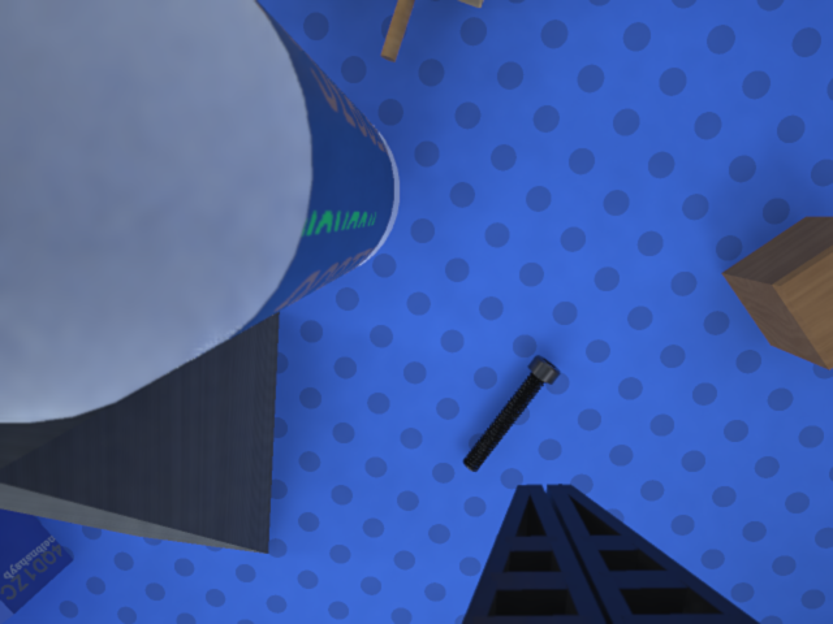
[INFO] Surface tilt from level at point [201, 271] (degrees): 67
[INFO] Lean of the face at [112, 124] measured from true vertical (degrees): 23
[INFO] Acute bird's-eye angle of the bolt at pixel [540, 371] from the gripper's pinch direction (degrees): 55
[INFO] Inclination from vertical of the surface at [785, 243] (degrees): 0
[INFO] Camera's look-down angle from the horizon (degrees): 78
